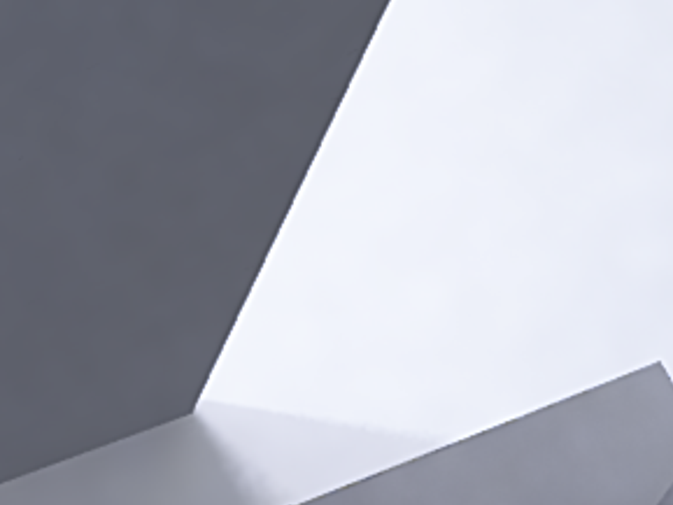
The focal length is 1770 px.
Can you tell me which is farther away, point 562,278 or point 82,233?
=> point 562,278
I need the depth offset of point 555,82 relative to point 299,54, please. A rough figure will do.
=> 0.9 metres
Give me the depth of point 534,340. A rough figure will do.
=> 1.8 metres
Work out how far point 299,54 is from point 82,233. A rough figure will do.
=> 0.2 metres
